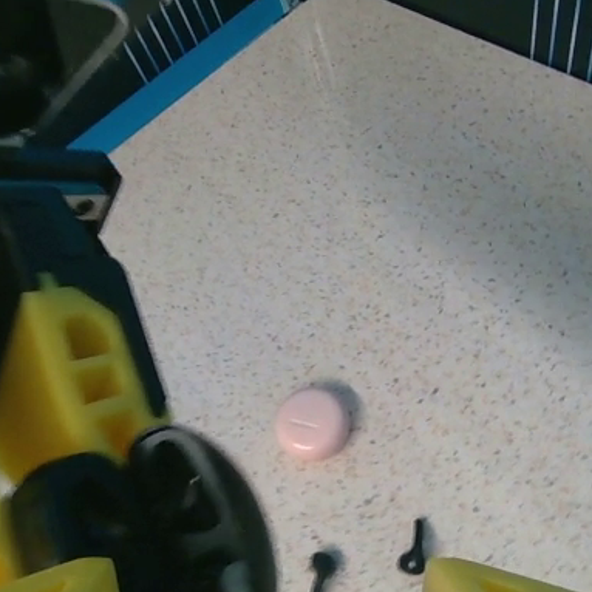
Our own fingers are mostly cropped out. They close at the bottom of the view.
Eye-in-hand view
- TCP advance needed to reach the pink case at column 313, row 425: 10.3 in
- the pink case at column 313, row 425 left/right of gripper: Right
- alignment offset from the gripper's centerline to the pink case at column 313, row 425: 1.2 in to the right, 5.3 in down
